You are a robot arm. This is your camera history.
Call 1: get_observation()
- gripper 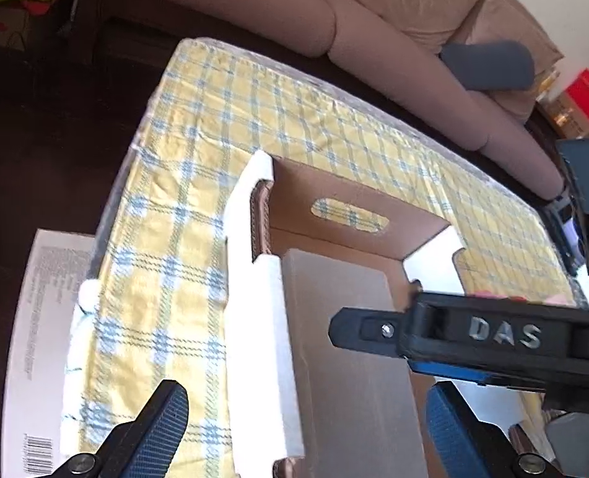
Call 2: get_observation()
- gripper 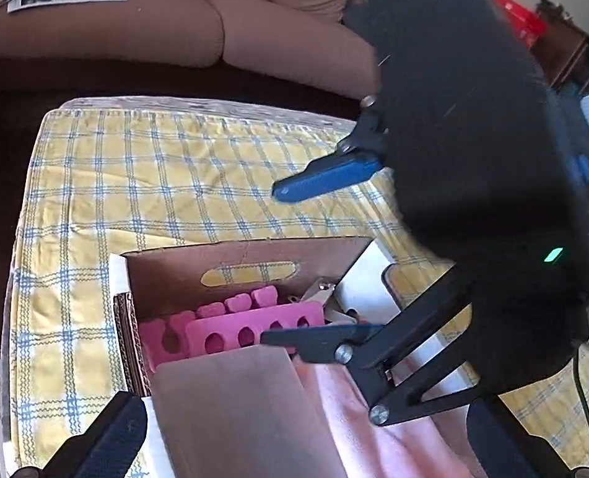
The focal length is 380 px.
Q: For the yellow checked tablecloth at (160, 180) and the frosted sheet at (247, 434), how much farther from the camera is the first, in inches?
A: about 6.5 inches
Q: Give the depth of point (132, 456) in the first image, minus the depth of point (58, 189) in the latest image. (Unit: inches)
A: -8.0 inches
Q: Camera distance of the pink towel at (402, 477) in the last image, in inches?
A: about 5.9 inches
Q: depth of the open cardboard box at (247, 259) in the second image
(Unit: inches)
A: about 9.1 inches
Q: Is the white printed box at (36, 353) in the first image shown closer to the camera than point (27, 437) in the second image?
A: no
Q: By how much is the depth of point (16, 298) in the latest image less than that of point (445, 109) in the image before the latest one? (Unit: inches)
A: 34.0 inches
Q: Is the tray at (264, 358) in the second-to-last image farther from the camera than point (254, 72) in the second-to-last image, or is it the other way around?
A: point (254, 72) in the second-to-last image
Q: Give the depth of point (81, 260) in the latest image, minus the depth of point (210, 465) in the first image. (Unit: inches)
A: 2.9 inches
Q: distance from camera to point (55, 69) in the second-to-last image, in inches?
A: about 33.5 inches
